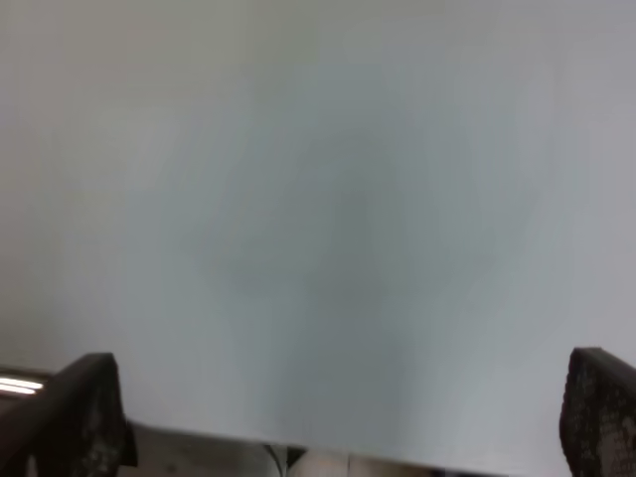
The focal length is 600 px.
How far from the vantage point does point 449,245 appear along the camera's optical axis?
0.369m

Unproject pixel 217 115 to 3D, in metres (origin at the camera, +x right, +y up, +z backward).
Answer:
(-0.063, 0.076, -0.371)

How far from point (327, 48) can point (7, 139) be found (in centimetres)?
20.2

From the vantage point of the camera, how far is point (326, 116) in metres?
0.370

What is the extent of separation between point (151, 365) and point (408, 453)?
165mm

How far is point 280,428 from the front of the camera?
36.9 cm

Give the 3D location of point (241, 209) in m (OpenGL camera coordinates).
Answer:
(-0.048, 0.019, -0.370)

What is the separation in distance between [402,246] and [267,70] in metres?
0.136

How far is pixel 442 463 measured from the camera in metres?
0.369

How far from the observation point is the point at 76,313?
14.63 inches

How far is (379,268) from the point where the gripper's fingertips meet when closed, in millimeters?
251

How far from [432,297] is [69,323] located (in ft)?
0.728

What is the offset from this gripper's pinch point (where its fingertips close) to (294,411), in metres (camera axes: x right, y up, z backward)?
(-0.018, -0.075, -0.249)

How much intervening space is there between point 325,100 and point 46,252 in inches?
7.62

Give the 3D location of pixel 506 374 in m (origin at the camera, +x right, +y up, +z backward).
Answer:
(0.112, -0.081, -0.368)

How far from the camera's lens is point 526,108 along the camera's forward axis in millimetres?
369

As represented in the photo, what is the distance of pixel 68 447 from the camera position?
9.6cm

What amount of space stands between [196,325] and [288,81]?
6.26 inches

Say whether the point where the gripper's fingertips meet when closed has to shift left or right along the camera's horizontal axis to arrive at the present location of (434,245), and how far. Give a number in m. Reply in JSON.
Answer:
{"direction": "right", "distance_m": 0.067}

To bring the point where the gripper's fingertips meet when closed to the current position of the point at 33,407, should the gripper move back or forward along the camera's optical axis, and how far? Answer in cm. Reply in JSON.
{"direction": "back", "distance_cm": 2.7}

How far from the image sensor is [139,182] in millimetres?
371

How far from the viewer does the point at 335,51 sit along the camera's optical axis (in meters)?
0.370
